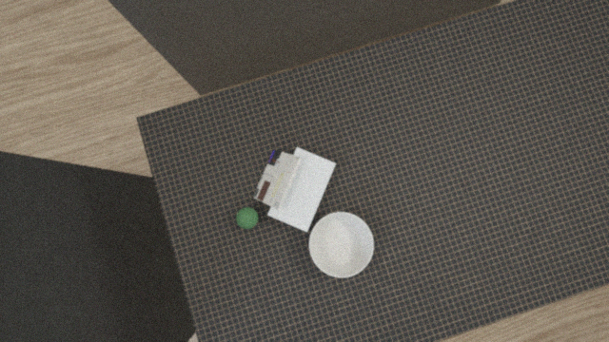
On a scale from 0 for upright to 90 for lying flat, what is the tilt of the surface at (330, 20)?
0°

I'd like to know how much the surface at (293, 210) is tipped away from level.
0°

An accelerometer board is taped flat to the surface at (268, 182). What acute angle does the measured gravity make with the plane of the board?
47°

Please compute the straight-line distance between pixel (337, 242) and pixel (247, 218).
17 cm

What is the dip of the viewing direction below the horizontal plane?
85°

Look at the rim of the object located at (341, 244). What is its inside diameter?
11 cm

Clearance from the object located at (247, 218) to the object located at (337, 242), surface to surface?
10 cm

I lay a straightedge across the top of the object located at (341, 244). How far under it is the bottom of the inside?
4 cm

